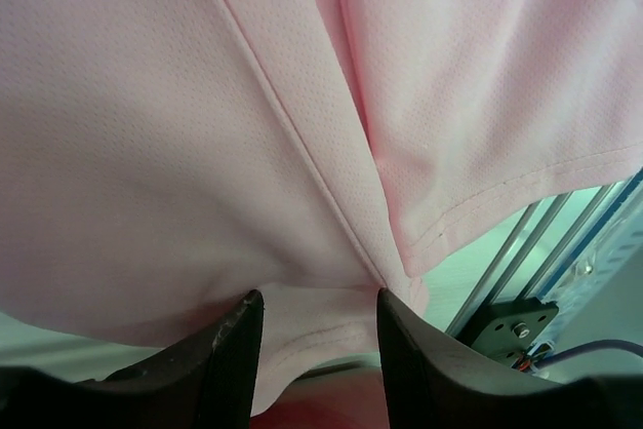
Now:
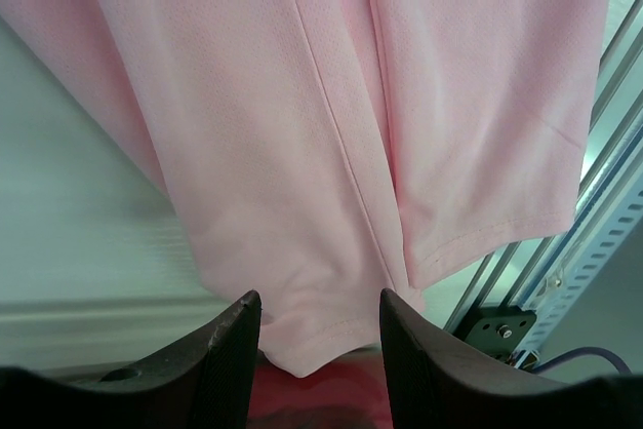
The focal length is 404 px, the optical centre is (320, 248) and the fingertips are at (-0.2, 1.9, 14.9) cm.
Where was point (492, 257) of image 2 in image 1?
[512, 244]
